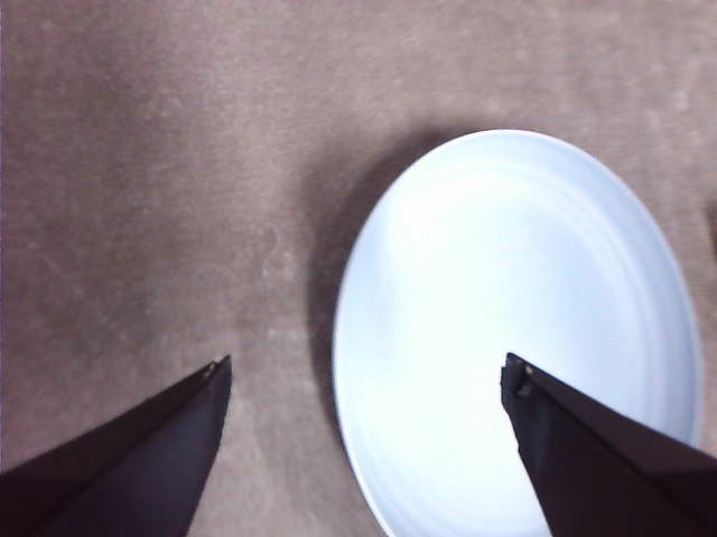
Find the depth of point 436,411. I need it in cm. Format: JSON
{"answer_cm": 21.7}
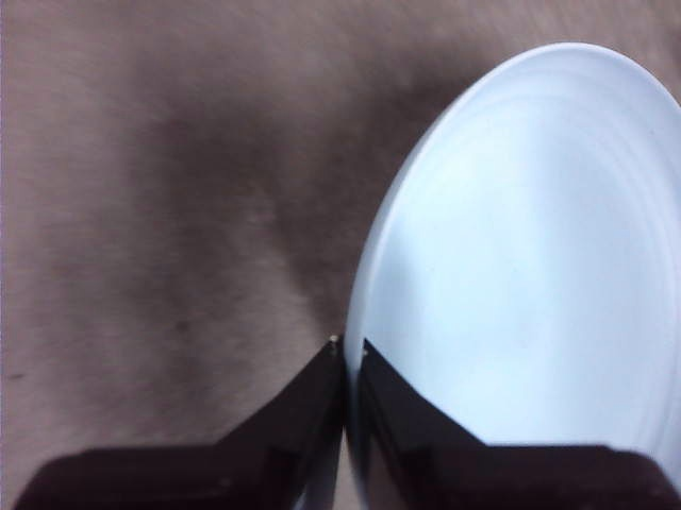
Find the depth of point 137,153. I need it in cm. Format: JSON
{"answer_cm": 25.2}
